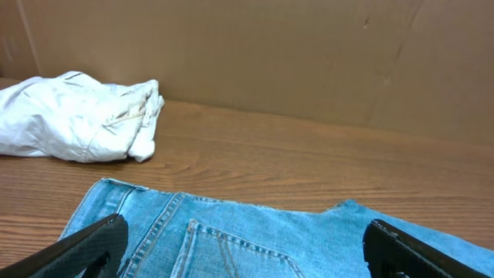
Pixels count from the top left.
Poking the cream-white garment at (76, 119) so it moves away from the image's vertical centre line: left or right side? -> right
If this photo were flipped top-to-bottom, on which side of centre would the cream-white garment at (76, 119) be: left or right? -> left
